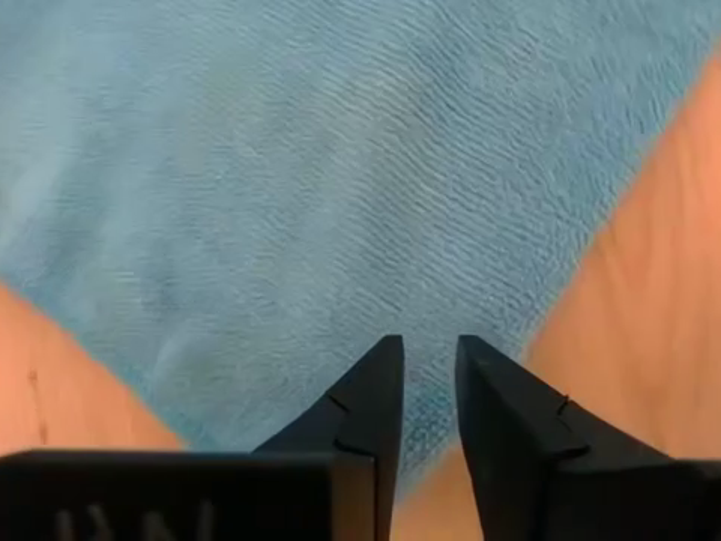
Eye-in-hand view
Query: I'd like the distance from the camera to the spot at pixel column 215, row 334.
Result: 135 mm
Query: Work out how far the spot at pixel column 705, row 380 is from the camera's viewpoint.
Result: 111 mm
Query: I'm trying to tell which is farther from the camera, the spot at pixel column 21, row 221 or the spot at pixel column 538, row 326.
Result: the spot at pixel column 21, row 221
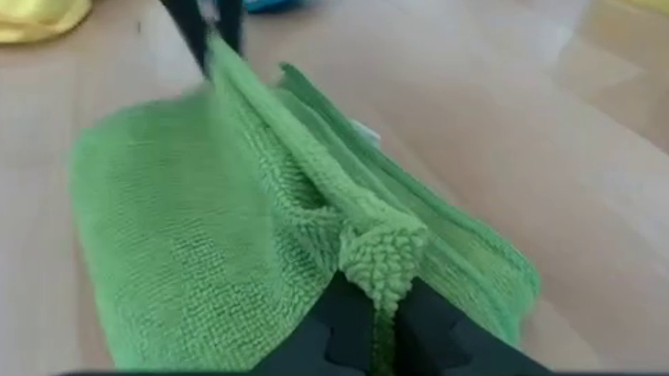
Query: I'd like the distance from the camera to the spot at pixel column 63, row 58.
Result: 283 mm
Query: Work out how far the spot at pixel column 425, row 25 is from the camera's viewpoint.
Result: 282 mm
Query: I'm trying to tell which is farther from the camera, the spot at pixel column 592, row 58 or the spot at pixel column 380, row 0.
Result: the spot at pixel column 380, row 0
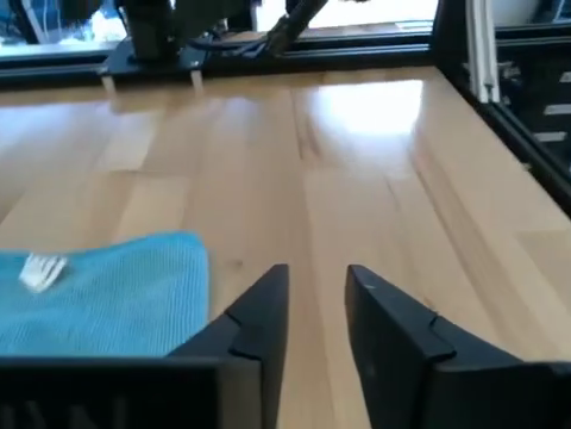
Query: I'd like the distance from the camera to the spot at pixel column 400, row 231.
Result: 273 mm
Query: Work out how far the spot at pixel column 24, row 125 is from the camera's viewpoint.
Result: 419 mm
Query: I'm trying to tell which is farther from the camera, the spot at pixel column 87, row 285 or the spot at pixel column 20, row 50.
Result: the spot at pixel column 20, row 50
